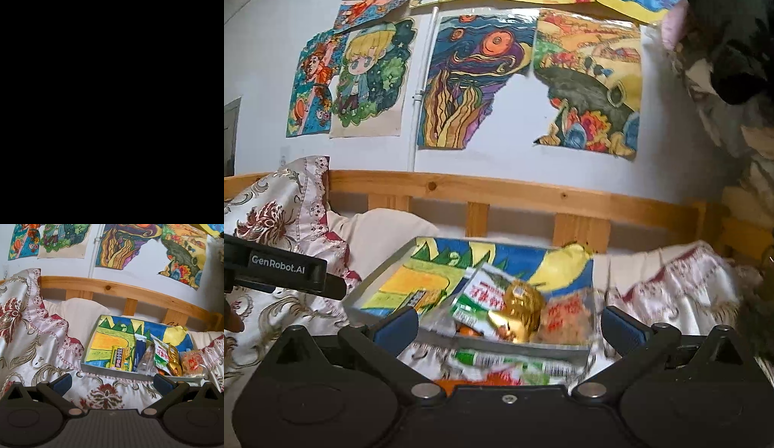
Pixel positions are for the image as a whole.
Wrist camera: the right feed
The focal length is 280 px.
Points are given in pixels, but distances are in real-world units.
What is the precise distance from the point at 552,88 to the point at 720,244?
514 mm

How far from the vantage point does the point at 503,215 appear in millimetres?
618

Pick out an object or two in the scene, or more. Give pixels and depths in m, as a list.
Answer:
- green-and-white packet (506, 361): 0.295 m
- tray (381, 282): 0.468 m
- wall (512, 117): 0.626 m

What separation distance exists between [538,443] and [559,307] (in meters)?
0.292

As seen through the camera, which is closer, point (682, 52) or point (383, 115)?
point (682, 52)

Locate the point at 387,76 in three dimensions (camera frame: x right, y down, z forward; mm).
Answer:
(-306, -405, 657)

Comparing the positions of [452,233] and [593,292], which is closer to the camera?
[593,292]

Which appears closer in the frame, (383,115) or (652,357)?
(652,357)

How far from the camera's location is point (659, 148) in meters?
0.571

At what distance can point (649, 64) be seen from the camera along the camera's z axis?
21.11 inches

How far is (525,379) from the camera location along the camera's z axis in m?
0.271

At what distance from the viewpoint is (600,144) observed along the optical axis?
1.971 ft

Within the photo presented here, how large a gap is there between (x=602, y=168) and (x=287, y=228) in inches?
27.53

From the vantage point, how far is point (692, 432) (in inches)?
1.28

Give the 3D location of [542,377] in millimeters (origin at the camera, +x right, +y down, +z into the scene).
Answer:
(46, 164, 271)

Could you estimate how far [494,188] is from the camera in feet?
1.933

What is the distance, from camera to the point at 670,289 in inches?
14.07

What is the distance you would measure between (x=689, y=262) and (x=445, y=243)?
459 millimetres
